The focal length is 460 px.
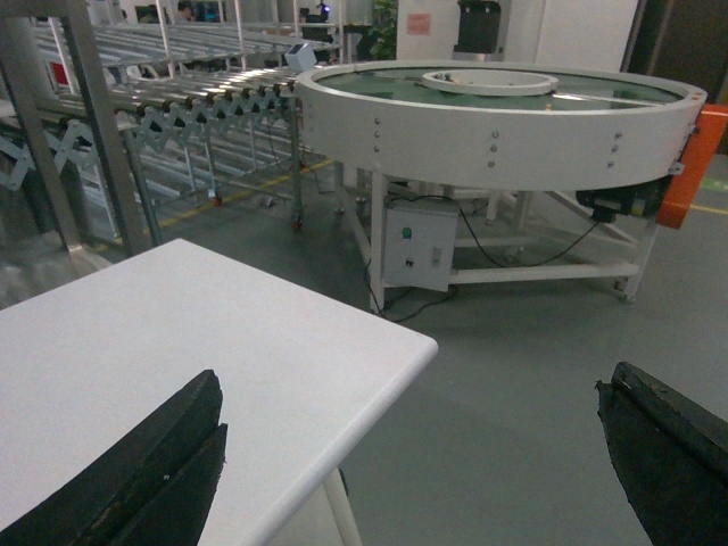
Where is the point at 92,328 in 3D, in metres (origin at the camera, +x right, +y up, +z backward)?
(-0.344, -0.055, -0.560)

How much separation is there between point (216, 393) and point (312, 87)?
5.995ft

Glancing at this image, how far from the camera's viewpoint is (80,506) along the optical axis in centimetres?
6.3

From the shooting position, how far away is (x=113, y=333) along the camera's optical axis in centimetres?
54.8

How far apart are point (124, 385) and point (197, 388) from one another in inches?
17.72

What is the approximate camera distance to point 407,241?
5.608ft

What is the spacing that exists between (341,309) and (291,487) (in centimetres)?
25.4

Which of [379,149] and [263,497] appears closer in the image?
[263,497]

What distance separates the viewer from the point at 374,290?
1865mm

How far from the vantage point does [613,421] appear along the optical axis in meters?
0.098

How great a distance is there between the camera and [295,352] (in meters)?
0.512

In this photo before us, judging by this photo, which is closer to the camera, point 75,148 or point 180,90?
point 75,148

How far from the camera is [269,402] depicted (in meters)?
0.445

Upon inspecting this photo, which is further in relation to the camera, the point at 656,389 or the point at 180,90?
the point at 180,90

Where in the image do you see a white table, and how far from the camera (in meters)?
(206,330), 0.550 meters

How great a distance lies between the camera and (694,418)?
0.077 m

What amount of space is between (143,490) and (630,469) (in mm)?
89

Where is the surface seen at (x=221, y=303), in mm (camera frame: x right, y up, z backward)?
(-200, -26, -602)
